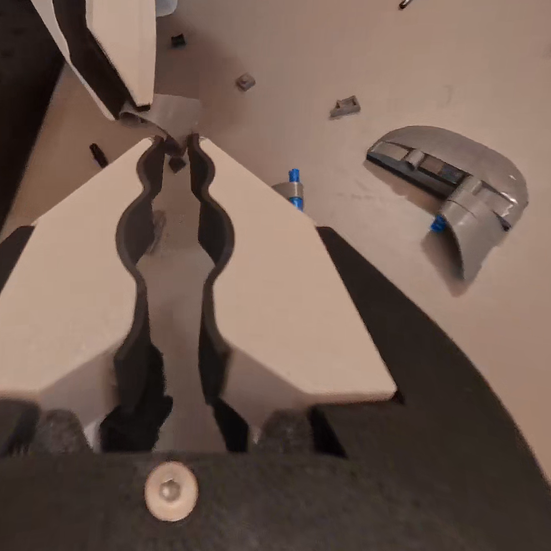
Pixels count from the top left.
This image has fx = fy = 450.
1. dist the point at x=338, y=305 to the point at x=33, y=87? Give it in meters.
0.251 m.
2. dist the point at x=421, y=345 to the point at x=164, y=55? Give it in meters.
0.249 m.
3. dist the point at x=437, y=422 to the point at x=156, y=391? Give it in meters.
0.143 m.
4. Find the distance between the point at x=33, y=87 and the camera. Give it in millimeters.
237 mm.
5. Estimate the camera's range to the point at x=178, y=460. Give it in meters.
0.057 m.
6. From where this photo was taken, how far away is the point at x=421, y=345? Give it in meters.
0.081 m.
